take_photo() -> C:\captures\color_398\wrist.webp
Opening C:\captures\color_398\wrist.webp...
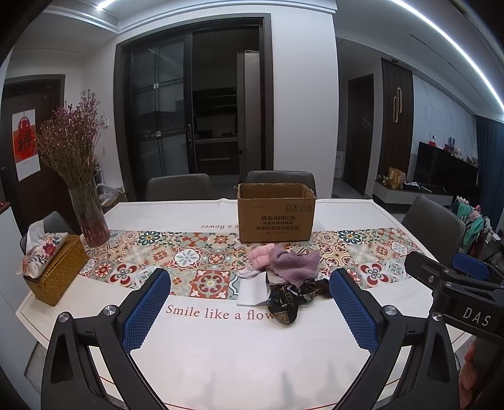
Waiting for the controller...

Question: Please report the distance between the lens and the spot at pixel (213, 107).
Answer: 3.32 meters.

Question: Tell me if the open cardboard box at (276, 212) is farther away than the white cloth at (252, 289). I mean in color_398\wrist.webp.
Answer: Yes.

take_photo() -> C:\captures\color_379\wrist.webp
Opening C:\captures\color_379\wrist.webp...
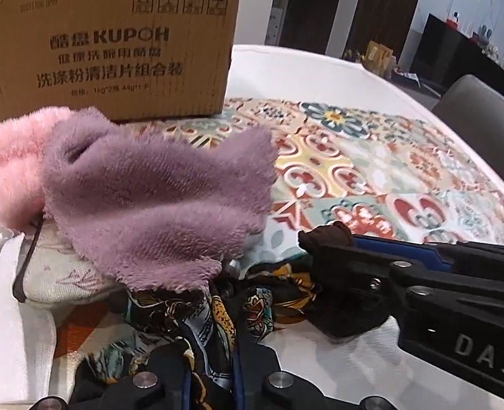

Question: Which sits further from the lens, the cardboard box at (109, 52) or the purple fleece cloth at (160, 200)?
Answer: The cardboard box.

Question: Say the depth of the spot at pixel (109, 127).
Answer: 0.16 meters.

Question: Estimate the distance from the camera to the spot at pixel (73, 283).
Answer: 0.11 meters.

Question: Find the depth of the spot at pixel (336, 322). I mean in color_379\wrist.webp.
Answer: 0.15 meters.

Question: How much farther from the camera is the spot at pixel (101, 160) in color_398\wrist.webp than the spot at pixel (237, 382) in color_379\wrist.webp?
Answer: 1.53 meters.

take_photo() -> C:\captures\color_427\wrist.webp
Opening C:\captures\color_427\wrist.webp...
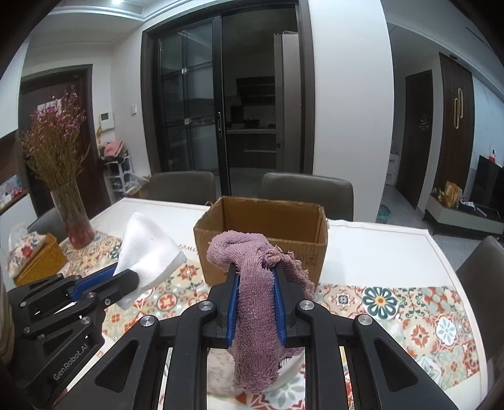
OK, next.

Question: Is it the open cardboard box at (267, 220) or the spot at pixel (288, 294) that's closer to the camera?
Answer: The spot at pixel (288, 294).

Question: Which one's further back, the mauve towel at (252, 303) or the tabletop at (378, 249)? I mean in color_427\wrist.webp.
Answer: The tabletop.

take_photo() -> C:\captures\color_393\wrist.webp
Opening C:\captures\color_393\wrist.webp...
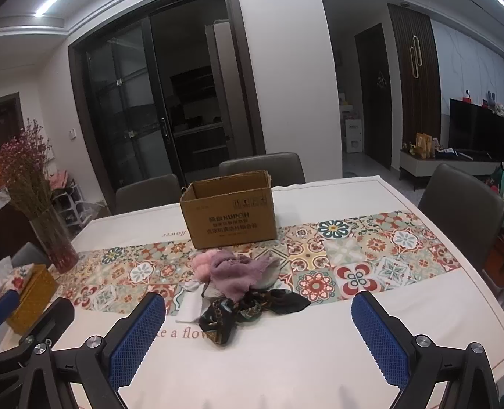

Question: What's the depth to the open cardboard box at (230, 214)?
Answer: 0.56 meters.

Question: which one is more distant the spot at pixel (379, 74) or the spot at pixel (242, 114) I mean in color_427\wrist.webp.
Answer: The spot at pixel (242, 114).

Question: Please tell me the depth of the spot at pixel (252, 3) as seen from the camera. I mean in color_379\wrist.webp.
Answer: 1.26 meters.

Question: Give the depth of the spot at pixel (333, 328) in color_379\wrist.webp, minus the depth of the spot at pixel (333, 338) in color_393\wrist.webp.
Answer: -0.17 meters.

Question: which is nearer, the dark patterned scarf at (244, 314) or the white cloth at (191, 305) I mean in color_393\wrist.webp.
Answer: The dark patterned scarf.

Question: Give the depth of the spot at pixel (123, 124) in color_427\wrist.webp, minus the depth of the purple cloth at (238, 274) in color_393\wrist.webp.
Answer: 1.15 meters.

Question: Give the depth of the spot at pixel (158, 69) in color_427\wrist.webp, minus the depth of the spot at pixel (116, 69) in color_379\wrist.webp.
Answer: 1.06 meters.

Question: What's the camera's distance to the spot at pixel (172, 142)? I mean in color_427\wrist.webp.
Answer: 1.69 meters.

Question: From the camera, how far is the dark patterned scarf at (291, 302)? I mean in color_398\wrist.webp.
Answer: 0.36 meters.

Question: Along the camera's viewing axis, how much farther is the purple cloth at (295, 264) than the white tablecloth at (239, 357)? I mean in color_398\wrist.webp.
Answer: 0.15 meters.

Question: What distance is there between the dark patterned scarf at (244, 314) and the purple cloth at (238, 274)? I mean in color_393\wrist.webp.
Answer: 0.08 meters.

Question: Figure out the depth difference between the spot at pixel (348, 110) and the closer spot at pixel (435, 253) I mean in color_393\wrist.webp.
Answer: 3.06 meters.

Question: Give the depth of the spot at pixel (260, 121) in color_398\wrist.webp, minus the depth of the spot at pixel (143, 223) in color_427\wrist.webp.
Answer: 1.52 meters.

